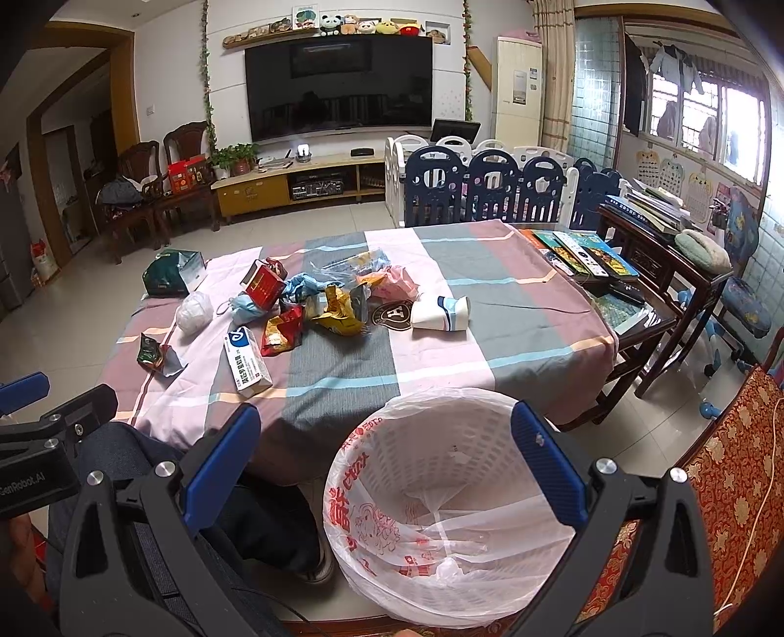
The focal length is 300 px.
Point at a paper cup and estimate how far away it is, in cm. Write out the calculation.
Pixel: (439, 310)
Edge pixels: (411, 311), (469, 315)
Size in pixels = sqrt((469 - 411)**2 + (315 - 311)**2) = 58 px
True size ~ 8.8 cm
Depth = focal length * true size / size in pixels = 300 * 8.8 / 58 = 45.5 cm
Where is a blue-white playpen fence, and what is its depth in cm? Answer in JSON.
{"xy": [489, 188], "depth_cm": 166.0}
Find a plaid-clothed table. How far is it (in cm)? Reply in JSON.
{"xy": [514, 337], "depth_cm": 44.8}
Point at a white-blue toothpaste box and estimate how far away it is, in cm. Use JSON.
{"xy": [246, 360], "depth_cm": 39.2}
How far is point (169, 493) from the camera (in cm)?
5.0
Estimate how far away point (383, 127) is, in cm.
238.7
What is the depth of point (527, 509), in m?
0.296
